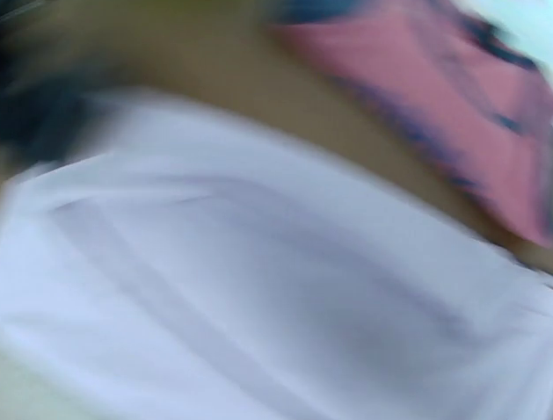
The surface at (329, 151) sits 26.8 cm from the camera.
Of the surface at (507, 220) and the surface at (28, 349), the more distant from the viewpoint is the surface at (507, 220).
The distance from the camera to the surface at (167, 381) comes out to 20.5 cm.
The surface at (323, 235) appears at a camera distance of 24.9 cm.
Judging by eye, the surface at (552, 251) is 30.2 cm from the camera.
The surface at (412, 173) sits 27.9 cm from the camera.
